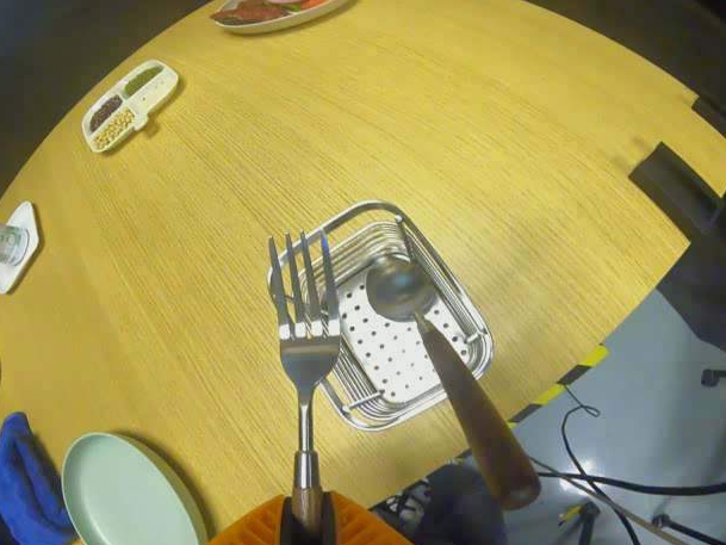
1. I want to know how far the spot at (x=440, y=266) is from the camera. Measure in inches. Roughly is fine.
10
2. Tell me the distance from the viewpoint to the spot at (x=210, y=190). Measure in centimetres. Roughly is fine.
35
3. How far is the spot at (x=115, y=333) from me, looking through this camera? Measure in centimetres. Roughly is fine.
32
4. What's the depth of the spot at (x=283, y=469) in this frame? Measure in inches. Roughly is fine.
10
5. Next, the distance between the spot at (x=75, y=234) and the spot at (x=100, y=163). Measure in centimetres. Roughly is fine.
12
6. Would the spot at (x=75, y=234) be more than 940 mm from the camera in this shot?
No
